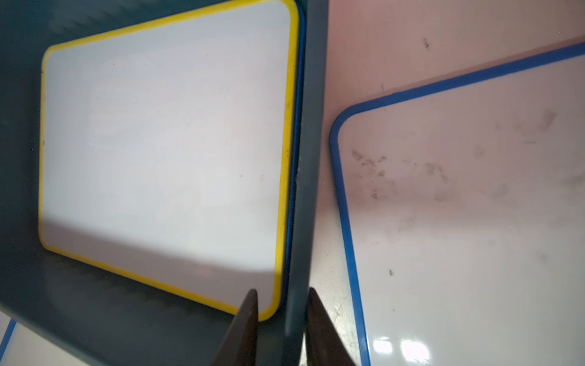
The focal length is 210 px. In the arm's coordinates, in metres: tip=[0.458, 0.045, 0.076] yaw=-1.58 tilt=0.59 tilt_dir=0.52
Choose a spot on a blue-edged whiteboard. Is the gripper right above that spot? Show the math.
Blue-edged whiteboard: at (460, 155)
Spot straight below the gripper: (312, 257)
Offset right in the image ~ 0.093 m
Offset up in the image ~ 0.069 m
Image right, in the arm's axes = (cos(yaw), sin(yaw)) = (cos(-1.58), sin(-1.58)) = (-0.009, -1.000)
Image up, in the arm's axes = (-sin(yaw), cos(yaw)) = (1.000, -0.009)
Move = offset right * image right + offset up * image up = 0.093 * (-0.009, -1.000) + 0.069 * (1.000, -0.009) = (0.068, -0.094) m
Target = tip + move = (0.458, 0.045) + (0.068, -0.094) = (0.526, -0.049) m
Distance to move = sqrt(0.068**2 + (-0.094)**2) = 0.116 m
Lined up (within 0.02 m)? 0.116 >= 0.02, so no
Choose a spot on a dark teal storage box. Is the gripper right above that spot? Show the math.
Dark teal storage box: at (114, 321)
Spot straight below the gripper: (312, 257)
Offset right in the image ~ -0.138 m
Offset up in the image ~ -0.043 m
Image right, in the arm's axes = (cos(yaw), sin(yaw)) = (cos(-1.58), sin(-1.58)) = (-0.009, -1.000)
Image up, in the arm's axes = (-sin(yaw), cos(yaw)) = (1.000, -0.009)
Move = offset right * image right + offset up * image up = -0.138 * (-0.009, -1.000) + (-0.043) * (1.000, -0.009) = (-0.042, 0.138) m
Target = tip + move = (0.458, 0.045) + (-0.042, 0.138) = (0.416, 0.183) m
Distance to move = sqrt((-0.042)**2 + 0.138**2) = 0.144 m
Lined up (within 0.02 m)? 0.144 >= 0.02, so no
